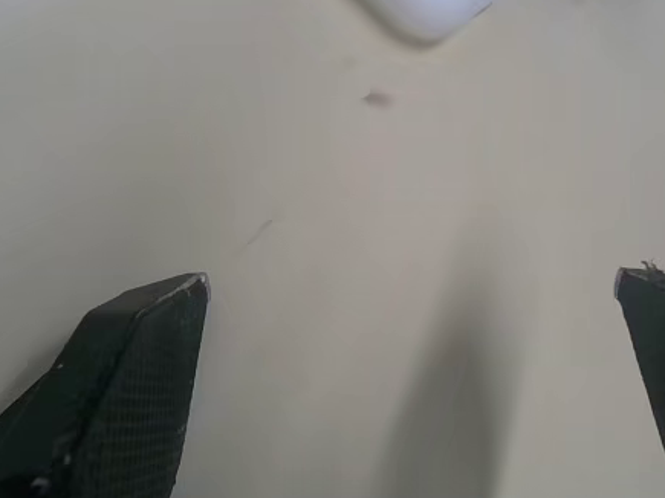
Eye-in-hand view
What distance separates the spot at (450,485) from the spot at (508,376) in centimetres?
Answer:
2.6
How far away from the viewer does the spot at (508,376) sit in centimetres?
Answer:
12.1
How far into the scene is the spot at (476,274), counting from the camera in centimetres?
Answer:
12.9
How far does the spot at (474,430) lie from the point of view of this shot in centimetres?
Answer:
11.4
